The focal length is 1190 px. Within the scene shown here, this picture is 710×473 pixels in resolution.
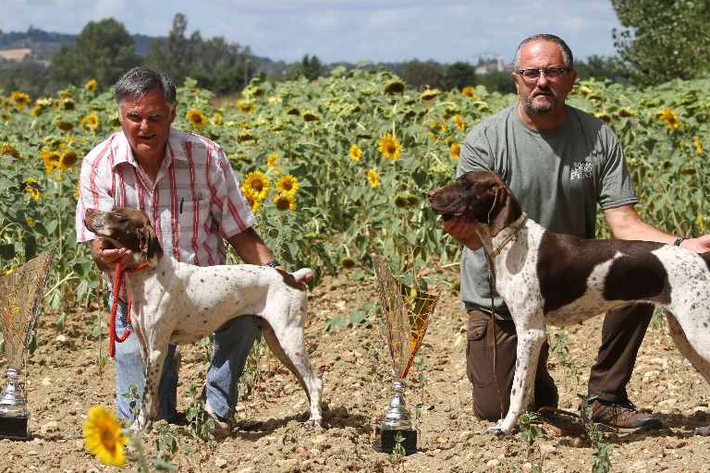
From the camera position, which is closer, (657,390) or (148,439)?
(148,439)

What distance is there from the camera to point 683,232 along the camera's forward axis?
8713 millimetres

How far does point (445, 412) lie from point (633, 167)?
3988 millimetres

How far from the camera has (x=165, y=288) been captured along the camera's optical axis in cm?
466

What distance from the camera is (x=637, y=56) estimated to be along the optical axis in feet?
82.4

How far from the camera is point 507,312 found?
5.22m

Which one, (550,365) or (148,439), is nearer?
(148,439)

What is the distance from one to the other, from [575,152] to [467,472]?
145cm

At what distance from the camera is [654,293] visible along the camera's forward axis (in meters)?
4.60

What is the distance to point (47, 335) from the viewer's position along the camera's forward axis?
7.12m

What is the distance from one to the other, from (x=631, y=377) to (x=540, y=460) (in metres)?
1.74

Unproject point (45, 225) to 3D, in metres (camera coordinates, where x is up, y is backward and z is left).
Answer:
(0.06, -6.85, 1.77)

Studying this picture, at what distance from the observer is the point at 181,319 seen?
15.5ft

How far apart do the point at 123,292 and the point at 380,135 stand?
12.1 ft

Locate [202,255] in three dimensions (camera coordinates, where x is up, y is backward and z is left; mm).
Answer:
(-81, -5080, 646)

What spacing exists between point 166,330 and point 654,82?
818 inches

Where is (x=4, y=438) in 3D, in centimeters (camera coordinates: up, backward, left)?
(-84, -496, 145)

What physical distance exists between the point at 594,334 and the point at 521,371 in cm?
238

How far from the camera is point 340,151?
329 inches

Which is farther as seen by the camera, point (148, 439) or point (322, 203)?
point (322, 203)

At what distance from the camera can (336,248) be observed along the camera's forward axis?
25.5 feet

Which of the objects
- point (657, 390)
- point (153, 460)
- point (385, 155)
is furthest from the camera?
point (385, 155)

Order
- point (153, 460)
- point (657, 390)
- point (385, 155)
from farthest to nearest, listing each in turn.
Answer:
point (385, 155), point (657, 390), point (153, 460)
